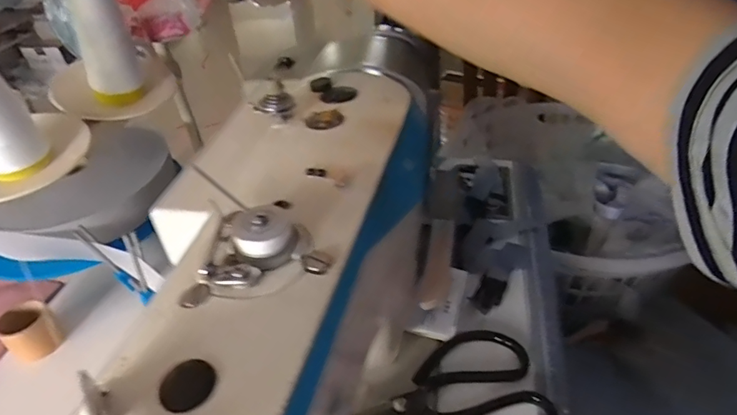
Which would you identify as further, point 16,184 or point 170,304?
point 16,184

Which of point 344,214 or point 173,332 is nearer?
point 173,332

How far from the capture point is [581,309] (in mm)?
769

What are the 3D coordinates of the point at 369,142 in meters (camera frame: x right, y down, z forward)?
(0.001, -0.040, 0.290)

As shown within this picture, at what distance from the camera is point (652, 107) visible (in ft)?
0.912

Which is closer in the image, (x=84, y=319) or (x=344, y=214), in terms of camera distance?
(x=344, y=214)

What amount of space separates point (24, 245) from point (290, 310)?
44.8 centimetres

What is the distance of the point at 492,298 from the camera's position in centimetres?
48.0

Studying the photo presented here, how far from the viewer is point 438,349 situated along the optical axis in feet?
1.419

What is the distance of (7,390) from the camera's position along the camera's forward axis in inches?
17.39

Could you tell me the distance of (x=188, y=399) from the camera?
0.162m

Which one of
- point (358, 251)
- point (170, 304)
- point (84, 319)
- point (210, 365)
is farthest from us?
point (84, 319)

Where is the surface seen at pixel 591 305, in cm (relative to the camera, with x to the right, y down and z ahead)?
(35.9, 15.7, 76.0)

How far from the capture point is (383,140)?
0.292 meters

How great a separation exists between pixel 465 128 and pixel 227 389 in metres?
0.897

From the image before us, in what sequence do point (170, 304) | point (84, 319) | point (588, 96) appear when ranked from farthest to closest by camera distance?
point (84, 319), point (588, 96), point (170, 304)

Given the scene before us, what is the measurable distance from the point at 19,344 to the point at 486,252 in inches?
18.28

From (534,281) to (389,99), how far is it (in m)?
0.272

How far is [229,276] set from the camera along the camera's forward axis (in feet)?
0.658

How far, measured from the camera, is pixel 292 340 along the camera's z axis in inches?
7.23

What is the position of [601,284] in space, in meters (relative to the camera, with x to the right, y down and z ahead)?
(0.364, 0.119, 0.737)

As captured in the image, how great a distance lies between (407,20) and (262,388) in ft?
0.846

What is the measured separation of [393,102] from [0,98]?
31.8 cm
